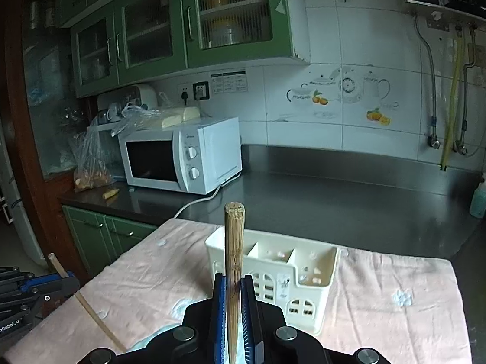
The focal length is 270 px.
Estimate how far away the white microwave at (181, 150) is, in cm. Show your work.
Physical size ≈ 24.8 cm
Opposite edges: (177, 125), (189, 192)
Size in pixels = √((189 - 177)² + (192 - 125)²) = 68 px
Depth = focal length × physical size / size in pixels = 270 × 24.8 / 68 = 98.5 cm
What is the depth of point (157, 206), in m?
0.945
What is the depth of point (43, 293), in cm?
19.3
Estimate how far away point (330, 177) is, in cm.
106.1
